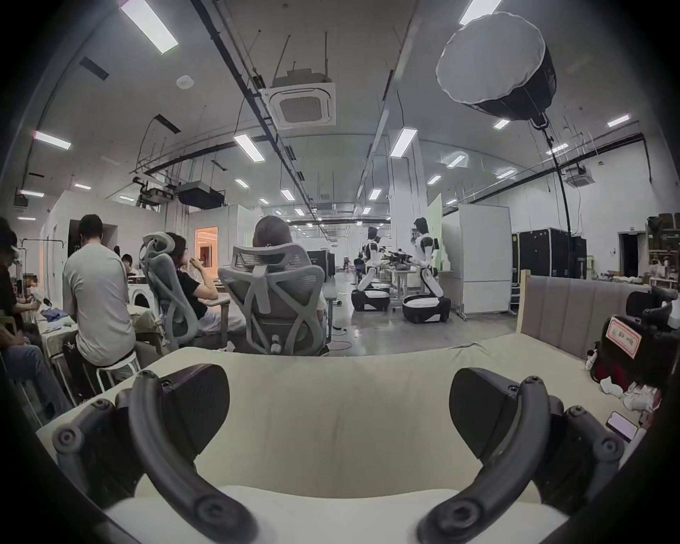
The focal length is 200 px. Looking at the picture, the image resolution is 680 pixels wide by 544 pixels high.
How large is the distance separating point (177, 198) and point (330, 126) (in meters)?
5.711

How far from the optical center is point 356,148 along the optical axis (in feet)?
19.309

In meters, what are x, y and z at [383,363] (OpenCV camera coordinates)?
(0.182, 0.395, 0.803)

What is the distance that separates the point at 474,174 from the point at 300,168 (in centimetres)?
649.6

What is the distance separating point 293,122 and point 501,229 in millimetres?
3781

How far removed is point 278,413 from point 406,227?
5.788 m

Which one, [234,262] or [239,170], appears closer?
[234,262]

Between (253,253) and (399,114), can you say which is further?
(399,114)

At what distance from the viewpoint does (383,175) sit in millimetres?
6386

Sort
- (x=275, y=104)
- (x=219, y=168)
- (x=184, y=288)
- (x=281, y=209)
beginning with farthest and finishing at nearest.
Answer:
(x=281, y=209) → (x=219, y=168) → (x=275, y=104) → (x=184, y=288)

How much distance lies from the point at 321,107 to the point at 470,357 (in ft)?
11.118

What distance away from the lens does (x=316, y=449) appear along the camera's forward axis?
0.358 metres

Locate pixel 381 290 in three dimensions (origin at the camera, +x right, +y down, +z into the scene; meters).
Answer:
(0.823, 0.354, 3.966)

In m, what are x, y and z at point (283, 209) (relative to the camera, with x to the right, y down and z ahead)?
(-2.337, -2.573, 7.710)

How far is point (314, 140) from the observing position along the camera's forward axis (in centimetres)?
553.7

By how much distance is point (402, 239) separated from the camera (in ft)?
18.461

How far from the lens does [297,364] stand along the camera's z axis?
2.666 feet

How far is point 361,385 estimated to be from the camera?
646mm

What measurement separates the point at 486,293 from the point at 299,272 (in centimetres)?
309.2

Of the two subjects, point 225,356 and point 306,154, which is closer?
point 225,356

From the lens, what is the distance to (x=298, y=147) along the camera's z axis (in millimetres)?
5776

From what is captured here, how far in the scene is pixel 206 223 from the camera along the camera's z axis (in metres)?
5.837

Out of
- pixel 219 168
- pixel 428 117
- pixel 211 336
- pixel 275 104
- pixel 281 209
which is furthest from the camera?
pixel 281 209
